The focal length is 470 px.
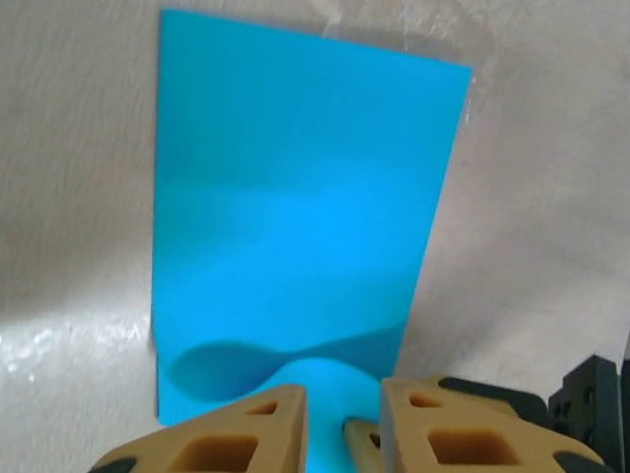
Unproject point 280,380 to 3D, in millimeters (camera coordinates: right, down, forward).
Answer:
(-11, 46, 150)

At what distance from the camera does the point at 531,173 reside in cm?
21.1

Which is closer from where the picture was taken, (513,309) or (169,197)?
(169,197)

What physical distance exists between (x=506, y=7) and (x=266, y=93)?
100mm

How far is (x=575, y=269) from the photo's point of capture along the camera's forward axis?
292 millimetres

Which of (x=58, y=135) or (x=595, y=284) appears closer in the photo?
(x=58, y=135)

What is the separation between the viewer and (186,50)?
0.097 meters

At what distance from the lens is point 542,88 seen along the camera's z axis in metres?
0.190

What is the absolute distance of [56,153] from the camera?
0.091 meters

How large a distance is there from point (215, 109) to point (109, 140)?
0.024 meters

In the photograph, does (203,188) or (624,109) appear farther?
(624,109)

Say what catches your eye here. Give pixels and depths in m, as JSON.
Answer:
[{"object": "sheet", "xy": [304, 185], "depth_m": 0.129}]

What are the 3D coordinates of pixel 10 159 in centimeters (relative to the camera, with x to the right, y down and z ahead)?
(-5.5, -1.4, 8.6)

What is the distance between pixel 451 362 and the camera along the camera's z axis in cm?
22.8

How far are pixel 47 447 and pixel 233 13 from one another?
10.7 centimetres

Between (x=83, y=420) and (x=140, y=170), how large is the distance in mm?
62

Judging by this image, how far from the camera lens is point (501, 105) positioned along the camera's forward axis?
6.95 inches

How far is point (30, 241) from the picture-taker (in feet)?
0.307
